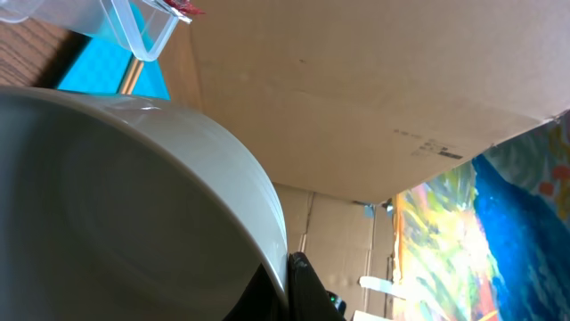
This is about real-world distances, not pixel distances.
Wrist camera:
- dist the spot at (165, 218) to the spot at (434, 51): 544 millimeters
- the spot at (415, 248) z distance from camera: 1290 millimeters
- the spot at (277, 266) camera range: 69 millimeters
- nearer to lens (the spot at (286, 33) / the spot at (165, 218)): the spot at (165, 218)
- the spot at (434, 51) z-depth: 511 millimeters
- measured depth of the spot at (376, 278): 1220 millimeters
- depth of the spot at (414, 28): 481 millimeters
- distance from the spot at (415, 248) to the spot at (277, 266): 1400 millimeters
